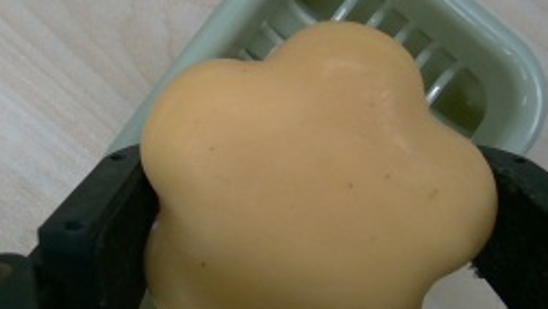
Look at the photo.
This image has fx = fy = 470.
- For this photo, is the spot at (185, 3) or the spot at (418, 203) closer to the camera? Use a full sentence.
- In the comparison between the spot at (185, 3) and the spot at (418, 203), the closer to the camera is the spot at (418, 203).
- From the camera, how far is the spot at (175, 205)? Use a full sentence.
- Relative to the camera, the spot at (175, 205) sits at a depth of 0.077 meters.
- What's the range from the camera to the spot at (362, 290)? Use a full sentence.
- The spot at (362, 290) appears at a camera distance of 0.072 meters.
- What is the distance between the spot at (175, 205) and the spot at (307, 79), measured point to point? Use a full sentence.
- A straight line from the spot at (175, 205) to the spot at (307, 79) would be 0.030 meters long.
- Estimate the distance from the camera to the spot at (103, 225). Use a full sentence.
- Seen from the camera, the spot at (103, 225) lies at a depth of 0.068 meters.
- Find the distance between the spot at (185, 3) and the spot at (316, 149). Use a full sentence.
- The vector from the spot at (185, 3) to the spot at (316, 149) has a length of 0.089 meters.
